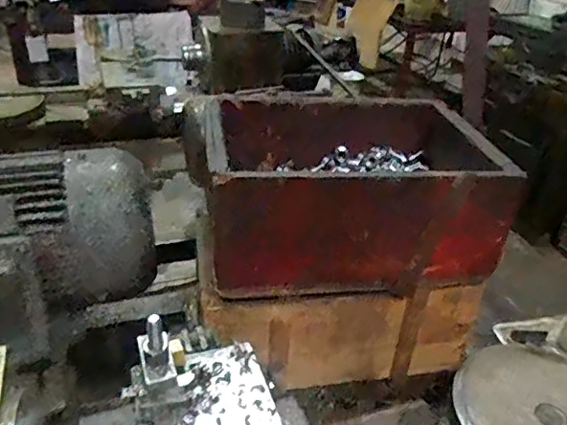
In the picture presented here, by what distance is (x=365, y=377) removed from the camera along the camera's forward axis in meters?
0.70

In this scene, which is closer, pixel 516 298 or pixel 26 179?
pixel 26 179

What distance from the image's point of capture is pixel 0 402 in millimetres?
333

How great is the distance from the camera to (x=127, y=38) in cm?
268.8

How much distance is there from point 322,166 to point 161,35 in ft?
7.26

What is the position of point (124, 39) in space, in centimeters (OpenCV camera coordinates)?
(-80.1, -86.8, 268.3)

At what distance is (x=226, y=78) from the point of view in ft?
4.18

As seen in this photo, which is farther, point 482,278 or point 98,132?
point 98,132

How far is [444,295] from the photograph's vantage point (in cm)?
66.3

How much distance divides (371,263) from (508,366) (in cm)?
18.0

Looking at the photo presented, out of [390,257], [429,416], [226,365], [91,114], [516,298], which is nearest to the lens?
[226,365]

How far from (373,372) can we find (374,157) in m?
0.30

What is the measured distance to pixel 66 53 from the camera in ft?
8.68

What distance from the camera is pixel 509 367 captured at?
569 mm

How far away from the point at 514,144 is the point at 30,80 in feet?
7.50

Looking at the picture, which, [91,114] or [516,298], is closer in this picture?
[91,114]

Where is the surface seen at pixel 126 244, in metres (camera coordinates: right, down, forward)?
(-0.181, 0.037, 0.619)

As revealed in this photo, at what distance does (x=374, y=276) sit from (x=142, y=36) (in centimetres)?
244.7

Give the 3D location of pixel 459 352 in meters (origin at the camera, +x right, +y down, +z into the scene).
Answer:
(0.238, 0.190, 0.722)

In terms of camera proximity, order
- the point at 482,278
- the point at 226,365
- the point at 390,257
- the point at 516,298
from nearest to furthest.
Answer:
the point at 226,365
the point at 390,257
the point at 482,278
the point at 516,298

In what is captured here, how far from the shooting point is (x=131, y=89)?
1122 mm

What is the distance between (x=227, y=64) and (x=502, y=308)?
0.80m

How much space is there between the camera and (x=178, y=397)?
453 mm
